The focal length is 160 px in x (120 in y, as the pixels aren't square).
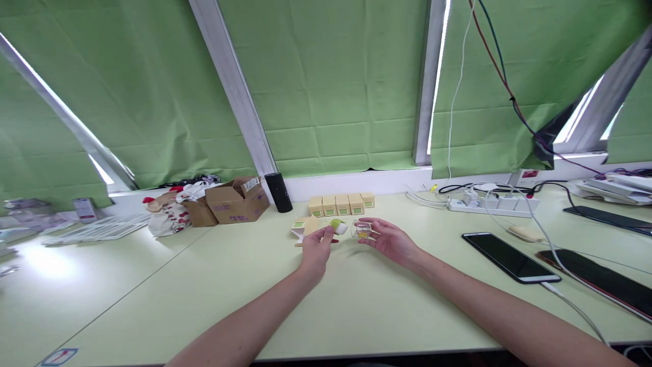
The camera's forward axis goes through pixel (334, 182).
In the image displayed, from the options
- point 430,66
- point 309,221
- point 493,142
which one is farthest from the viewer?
point 493,142

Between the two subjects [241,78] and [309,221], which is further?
[241,78]

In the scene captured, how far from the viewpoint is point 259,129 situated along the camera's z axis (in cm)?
71.4

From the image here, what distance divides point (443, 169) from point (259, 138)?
85.0 centimetres

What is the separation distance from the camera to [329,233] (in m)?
0.36

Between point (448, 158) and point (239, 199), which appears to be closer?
point (239, 199)

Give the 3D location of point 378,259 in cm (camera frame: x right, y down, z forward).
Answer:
(11.0, 25.9, 41.1)

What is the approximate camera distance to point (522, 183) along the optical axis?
76.2 cm

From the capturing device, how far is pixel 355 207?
618mm

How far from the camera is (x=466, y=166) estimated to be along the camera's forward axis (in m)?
0.75

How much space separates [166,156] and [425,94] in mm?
1243

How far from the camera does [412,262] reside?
1.025 ft

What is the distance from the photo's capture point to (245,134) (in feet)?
2.35

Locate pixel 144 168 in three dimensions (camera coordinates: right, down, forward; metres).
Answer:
(-0.999, -0.094, 0.854)

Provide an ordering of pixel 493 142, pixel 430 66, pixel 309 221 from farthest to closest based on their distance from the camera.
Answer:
pixel 493 142 → pixel 430 66 → pixel 309 221

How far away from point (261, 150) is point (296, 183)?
0.26 metres

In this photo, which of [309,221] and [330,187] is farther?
[330,187]

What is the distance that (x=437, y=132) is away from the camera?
2.324 feet

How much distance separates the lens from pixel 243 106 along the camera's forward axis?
2.146 ft

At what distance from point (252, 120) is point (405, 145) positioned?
71.7 centimetres

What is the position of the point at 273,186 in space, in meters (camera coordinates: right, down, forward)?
(-0.249, 0.027, 0.656)

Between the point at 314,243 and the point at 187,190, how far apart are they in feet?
2.11

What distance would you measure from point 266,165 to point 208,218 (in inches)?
14.51
